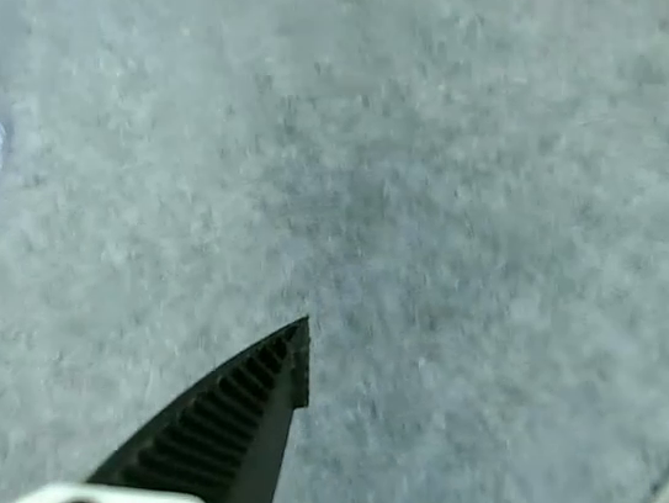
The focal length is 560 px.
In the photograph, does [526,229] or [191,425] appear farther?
[526,229]

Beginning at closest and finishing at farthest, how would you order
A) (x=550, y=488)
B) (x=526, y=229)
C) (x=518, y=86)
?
1. (x=550, y=488)
2. (x=526, y=229)
3. (x=518, y=86)

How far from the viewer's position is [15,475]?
186 mm

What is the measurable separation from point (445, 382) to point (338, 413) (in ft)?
0.11

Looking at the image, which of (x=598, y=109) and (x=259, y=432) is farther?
(x=598, y=109)

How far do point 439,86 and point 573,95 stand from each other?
4.7cm

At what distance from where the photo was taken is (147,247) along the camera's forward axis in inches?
8.24

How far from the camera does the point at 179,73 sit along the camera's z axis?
0.780 ft

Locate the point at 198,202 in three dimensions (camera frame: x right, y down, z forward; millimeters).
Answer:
(-52, -19, 212)

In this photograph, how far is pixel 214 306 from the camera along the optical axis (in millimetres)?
195

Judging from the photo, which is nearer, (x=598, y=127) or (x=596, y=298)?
(x=596, y=298)

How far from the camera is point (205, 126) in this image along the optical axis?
22.5 cm

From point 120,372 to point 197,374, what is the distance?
2.9 centimetres

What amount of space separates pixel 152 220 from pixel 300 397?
118 mm

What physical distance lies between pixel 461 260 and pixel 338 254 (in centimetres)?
4.2

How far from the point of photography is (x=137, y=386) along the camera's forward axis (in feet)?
0.62

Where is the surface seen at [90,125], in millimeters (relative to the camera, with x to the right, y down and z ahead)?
(-103, -54, 237)

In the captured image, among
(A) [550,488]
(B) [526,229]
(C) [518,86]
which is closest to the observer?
(A) [550,488]

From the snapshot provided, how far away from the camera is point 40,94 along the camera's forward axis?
0.25 metres

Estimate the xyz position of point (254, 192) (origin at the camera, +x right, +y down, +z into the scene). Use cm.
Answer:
(-3.0, -2.2, 20.9)

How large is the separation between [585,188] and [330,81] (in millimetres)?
103

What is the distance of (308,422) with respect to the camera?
6.89 inches

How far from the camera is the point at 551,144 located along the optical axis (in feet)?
0.63
